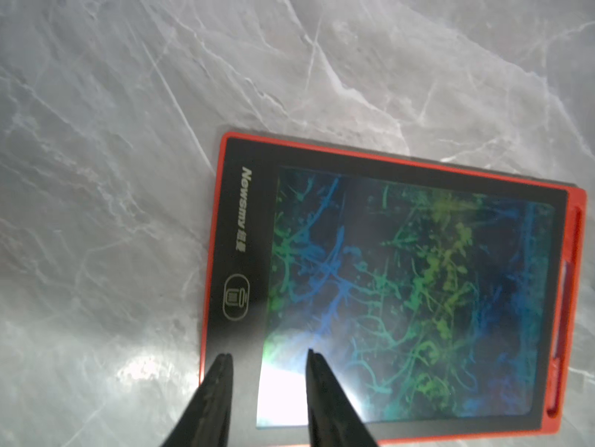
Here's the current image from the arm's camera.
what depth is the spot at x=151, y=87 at It's roughly 10.9cm from the lens.
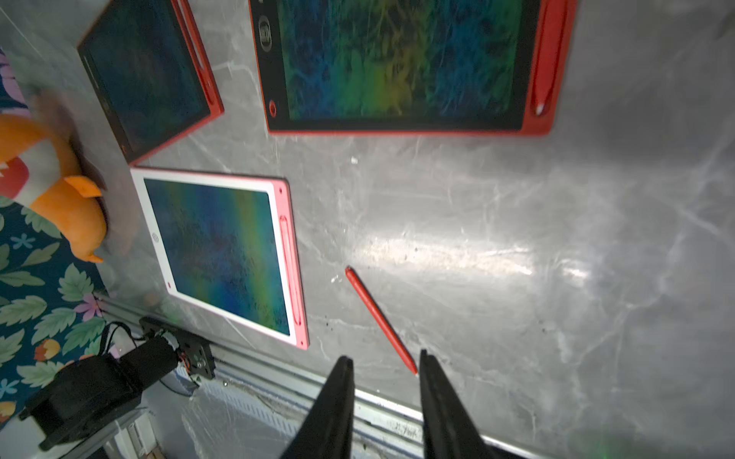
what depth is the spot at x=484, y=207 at It's roughly 17.8cm from the lens.
